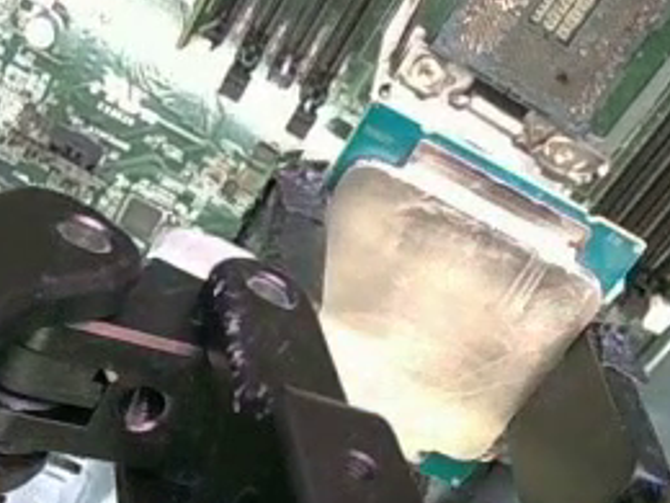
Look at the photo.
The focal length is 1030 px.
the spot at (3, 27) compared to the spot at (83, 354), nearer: The spot at (83, 354).
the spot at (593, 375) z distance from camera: 14.2 cm.
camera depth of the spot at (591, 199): 31.0 cm.
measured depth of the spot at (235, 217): 32.0 cm.
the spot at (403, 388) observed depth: 15.1 cm.
